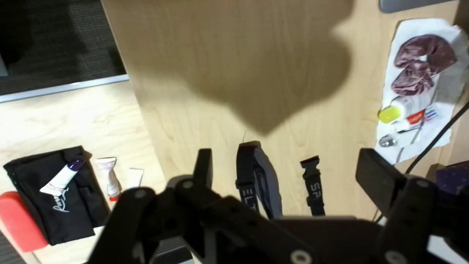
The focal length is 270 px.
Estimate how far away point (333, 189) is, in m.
0.524
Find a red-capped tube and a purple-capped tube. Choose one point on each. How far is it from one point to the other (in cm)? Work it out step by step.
Red-capped tube: pixel (109, 178), depth ≈ 44.5 cm
Purple-capped tube: pixel (63, 178), depth ≈ 41.1 cm
Difference in the image plane ≈ 5.5 cm
Depth difference = 44.5 - 41.1 = 3.4 cm
Total distance = sqrt(difference in the image plane^2 + depth difference^2) = sqrt(5.5^2 + 3.4^2) = 6.5 cm
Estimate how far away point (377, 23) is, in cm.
38.9
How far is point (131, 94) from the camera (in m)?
0.407
